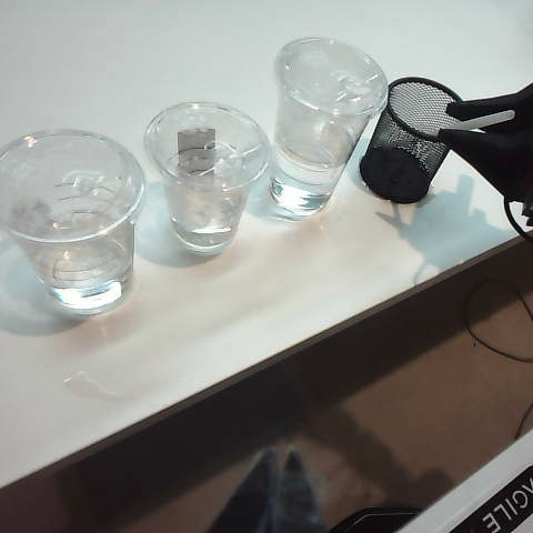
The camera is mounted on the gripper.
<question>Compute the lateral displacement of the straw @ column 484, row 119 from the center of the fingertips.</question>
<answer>145 mm right, approximately.</answer>
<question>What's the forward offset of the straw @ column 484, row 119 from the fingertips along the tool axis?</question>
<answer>About 401 mm along the axis.</answer>
